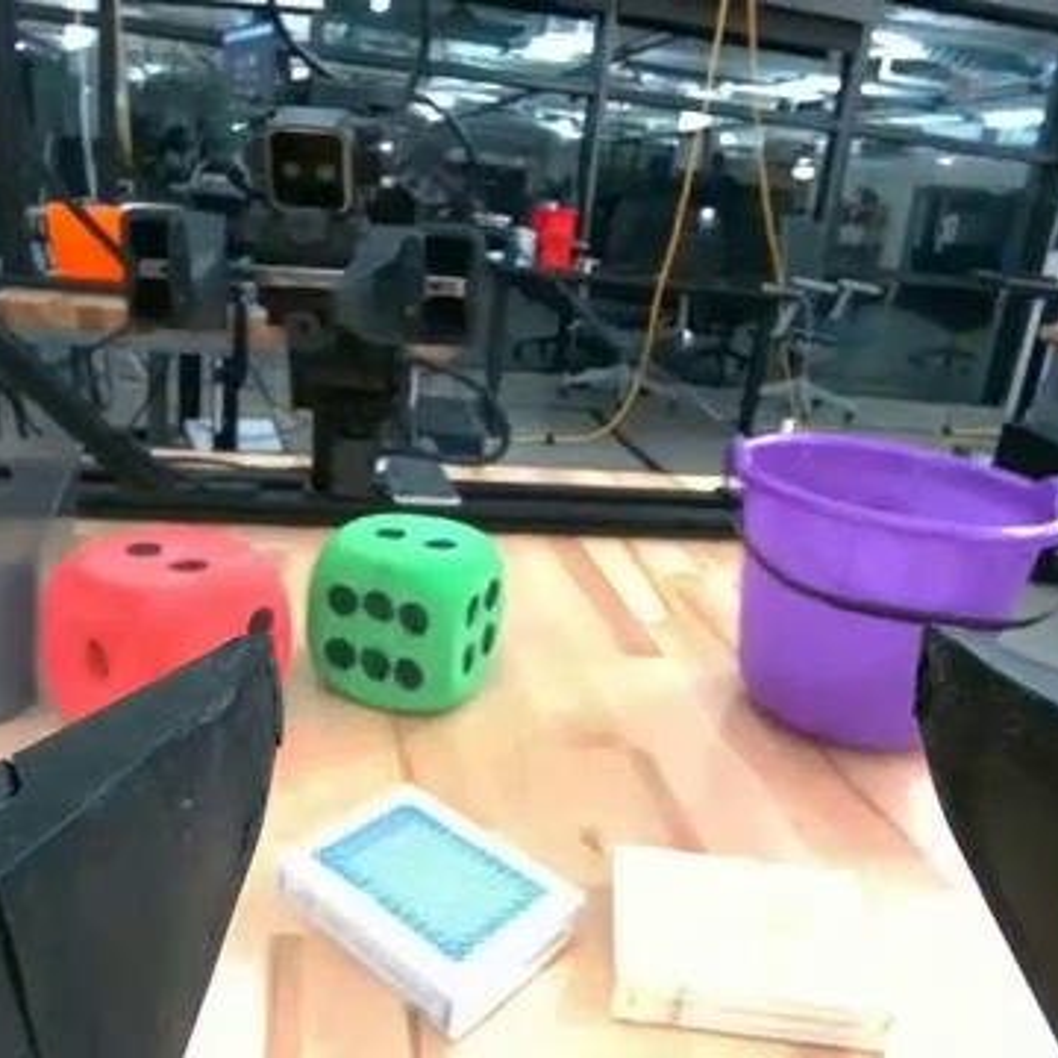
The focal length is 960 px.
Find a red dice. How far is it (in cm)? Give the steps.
Location: (163, 589)
Opposite edges: (39, 640), (279, 579)
Span in the image = √((279 - 39)² + (640 - 579)²) = 248 px
Real span ≈ 10.3 cm
Depth = focal length × real span / span in the image = 960 × 10.3 / 248 = 39.9 cm
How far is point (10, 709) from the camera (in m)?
0.428
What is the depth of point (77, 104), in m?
3.397
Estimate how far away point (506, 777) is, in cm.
43.5
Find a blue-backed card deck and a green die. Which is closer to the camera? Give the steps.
Blue-backed card deck: pixel (445, 909), depth ≈ 32.4 cm
Green die: pixel (409, 571), depth ≈ 44.8 cm
Depths: 32.4 < 44.8
Closer to the camera: blue-backed card deck
